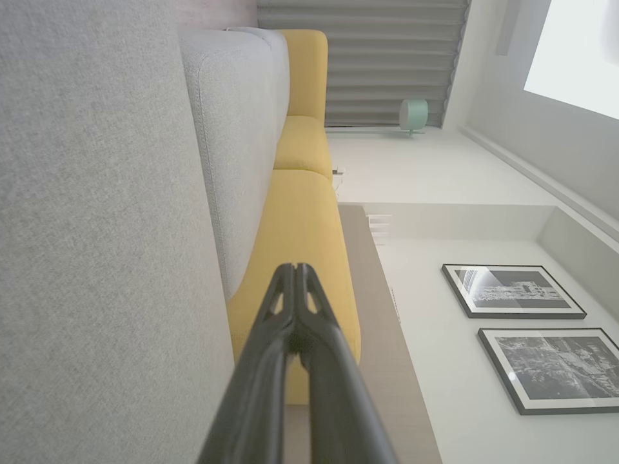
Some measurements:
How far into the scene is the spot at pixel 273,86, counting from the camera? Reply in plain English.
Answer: The spot at pixel 273,86 appears at a camera distance of 131.1 cm.
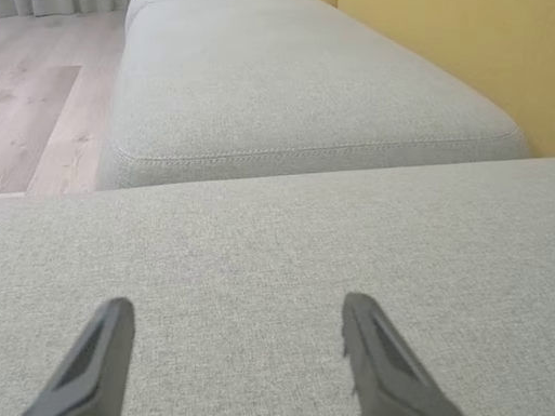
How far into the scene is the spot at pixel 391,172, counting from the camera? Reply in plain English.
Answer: The spot at pixel 391,172 appears at a camera distance of 51.2 cm.
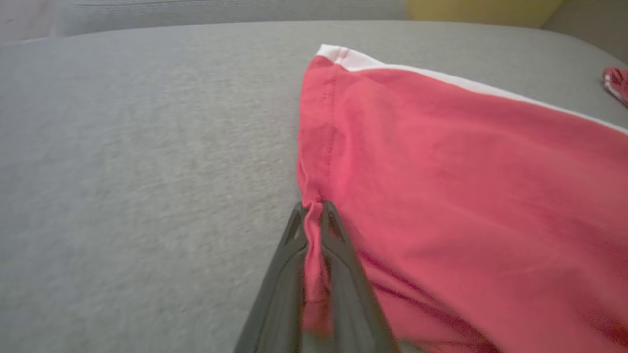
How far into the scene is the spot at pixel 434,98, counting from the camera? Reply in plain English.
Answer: The spot at pixel 434,98 appears at a camera distance of 13.5 cm.
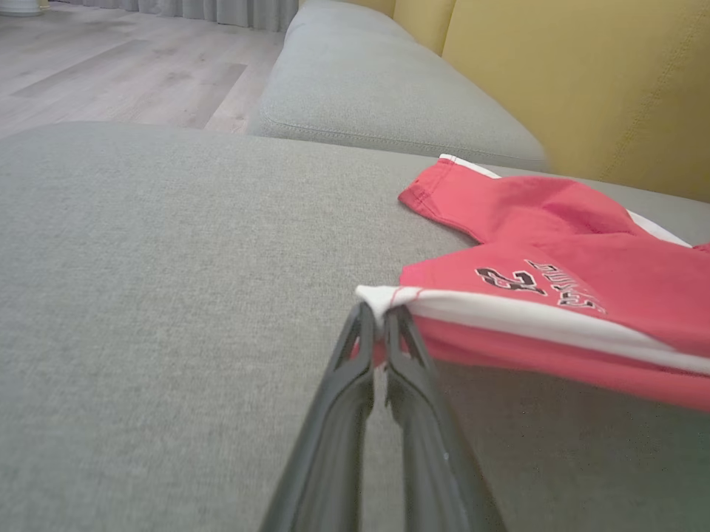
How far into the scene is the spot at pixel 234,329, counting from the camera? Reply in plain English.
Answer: The spot at pixel 234,329 appears at a camera distance of 19.7 cm.
